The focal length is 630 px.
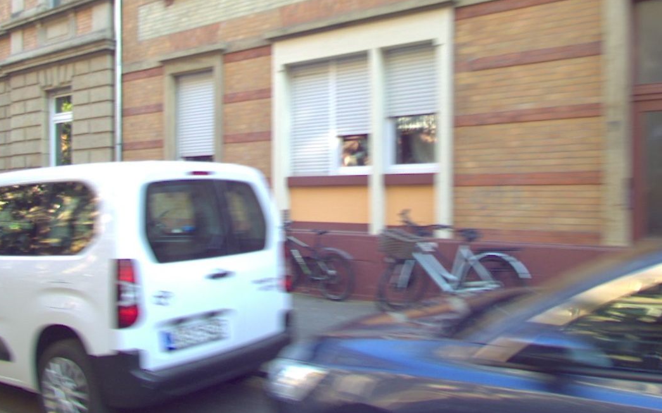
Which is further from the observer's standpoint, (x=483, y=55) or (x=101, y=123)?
(x=101, y=123)

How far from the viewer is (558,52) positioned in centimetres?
736

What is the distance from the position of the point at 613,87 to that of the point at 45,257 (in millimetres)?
5945

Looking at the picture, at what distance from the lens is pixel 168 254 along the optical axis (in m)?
3.92

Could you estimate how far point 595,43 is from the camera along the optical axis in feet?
23.4

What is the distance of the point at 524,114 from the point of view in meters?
7.61

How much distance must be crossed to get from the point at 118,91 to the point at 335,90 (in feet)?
16.5

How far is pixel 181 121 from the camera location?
443 inches

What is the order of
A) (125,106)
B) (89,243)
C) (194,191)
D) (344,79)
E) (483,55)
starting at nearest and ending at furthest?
(89,243) → (194,191) → (483,55) → (344,79) → (125,106)

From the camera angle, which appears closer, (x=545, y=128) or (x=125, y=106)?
(x=545, y=128)

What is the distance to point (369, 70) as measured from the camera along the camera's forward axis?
8.99 metres

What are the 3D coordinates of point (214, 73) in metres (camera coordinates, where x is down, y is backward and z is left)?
(-2.21, -10.65, 2.00)

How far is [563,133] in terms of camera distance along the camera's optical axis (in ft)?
24.1

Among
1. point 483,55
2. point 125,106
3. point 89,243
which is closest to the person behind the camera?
point 89,243

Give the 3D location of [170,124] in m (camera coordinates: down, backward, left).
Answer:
(-1.43, -11.20, 2.89)

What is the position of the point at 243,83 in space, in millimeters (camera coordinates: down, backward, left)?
(-1948, -10191, 1437)

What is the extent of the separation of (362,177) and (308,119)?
4.44 ft

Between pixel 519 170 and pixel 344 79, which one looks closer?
pixel 519 170

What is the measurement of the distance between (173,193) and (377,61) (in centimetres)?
526

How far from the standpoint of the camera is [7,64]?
14.0m

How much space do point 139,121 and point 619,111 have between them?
824 cm

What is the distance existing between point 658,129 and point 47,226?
6.17 metres

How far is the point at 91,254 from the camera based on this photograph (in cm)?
376
